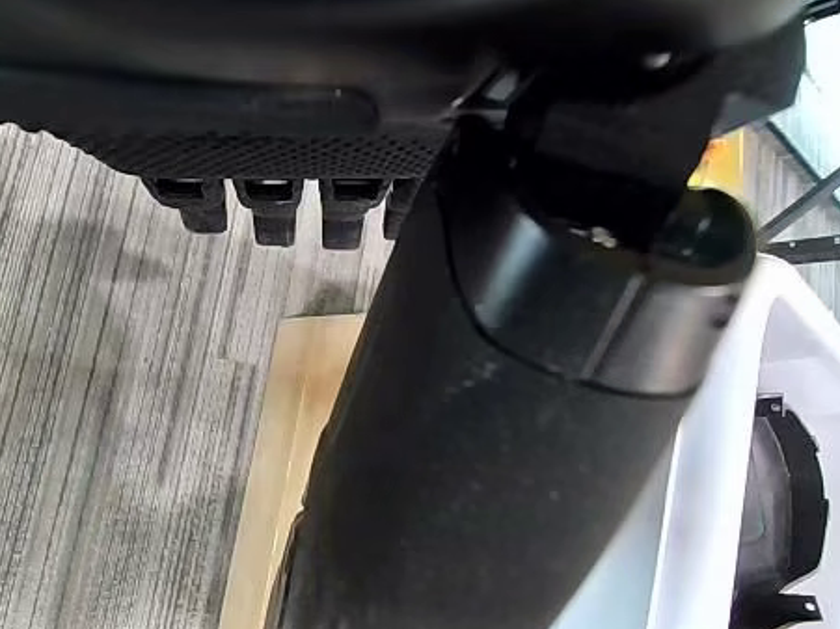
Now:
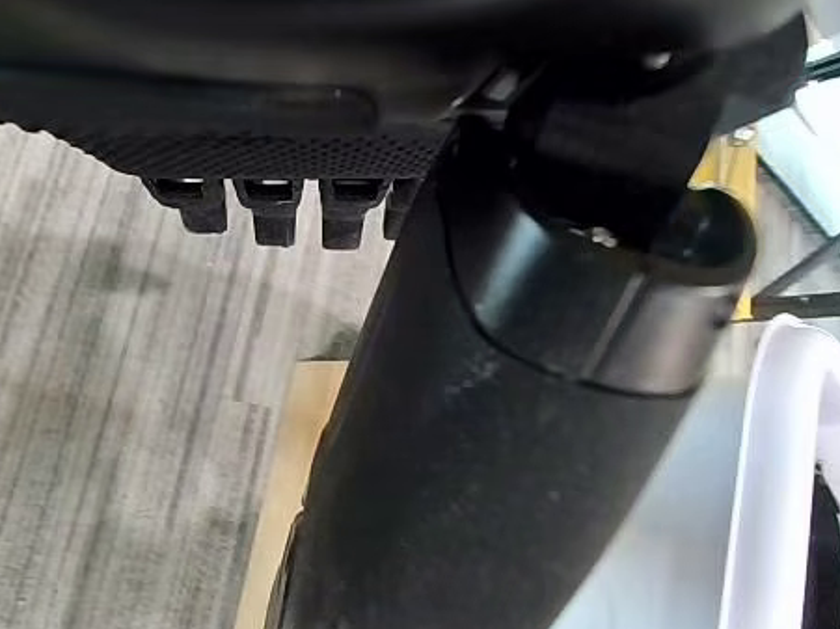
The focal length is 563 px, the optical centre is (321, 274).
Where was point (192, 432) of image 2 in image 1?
[179, 390]
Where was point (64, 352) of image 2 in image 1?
[46, 313]
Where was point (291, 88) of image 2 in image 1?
on the gripper
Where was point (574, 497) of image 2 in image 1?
on the gripper
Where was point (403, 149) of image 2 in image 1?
on the gripper
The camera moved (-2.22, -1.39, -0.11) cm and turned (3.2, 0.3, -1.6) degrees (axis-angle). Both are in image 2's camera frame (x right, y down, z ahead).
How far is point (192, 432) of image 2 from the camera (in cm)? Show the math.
In image 1: (179, 390)
Lens distortion: small
With the camera's turn undone = (179, 390) rotated by (-3.2, -0.3, 1.6) degrees = (170, 419)
Disparity in x = 170 − 192 = -22 px
Pixels from centre = 170 − 321 = -151 px
Depth = (focal length × move right − pixels from centre × move ahead) / disparity = (563 × (-2.22) − (-151) × (-0.11)) / (-22) = (-1249.86 − 16.61) / (-22) = -1266.47 / (-22) = 57.6 cm
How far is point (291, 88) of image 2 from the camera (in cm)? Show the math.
In image 1: it moves with the camera, so can't triangulate
Depth by eye ≈ 6.2 cm
